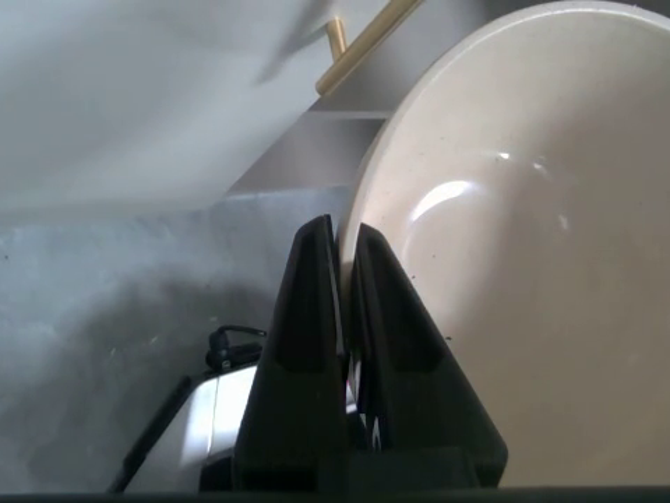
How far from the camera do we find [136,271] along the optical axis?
724 mm

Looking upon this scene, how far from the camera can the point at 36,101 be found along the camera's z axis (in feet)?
0.837

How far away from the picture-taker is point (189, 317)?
759 millimetres

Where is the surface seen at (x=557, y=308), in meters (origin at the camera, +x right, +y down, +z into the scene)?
(0.079, 0.020, 0.166)

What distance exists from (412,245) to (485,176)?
0.116 ft

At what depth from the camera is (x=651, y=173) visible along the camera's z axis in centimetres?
15.1

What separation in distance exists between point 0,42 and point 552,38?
0.734 ft

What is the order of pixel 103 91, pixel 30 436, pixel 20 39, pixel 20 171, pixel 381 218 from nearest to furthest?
pixel 381 218 < pixel 20 39 < pixel 103 91 < pixel 20 171 < pixel 30 436

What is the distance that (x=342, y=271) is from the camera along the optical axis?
3.89 inches

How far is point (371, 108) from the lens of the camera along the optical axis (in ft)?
1.660

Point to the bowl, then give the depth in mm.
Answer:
(559,266), 167 mm

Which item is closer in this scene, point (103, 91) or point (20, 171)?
point (103, 91)

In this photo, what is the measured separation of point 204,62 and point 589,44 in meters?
0.206

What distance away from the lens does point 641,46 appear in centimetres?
12.5

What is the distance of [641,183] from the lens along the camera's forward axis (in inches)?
6.05

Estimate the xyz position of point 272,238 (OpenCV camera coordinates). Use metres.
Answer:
(-0.118, -0.024, 0.851)

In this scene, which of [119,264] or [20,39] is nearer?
[20,39]

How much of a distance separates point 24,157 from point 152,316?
0.440 meters
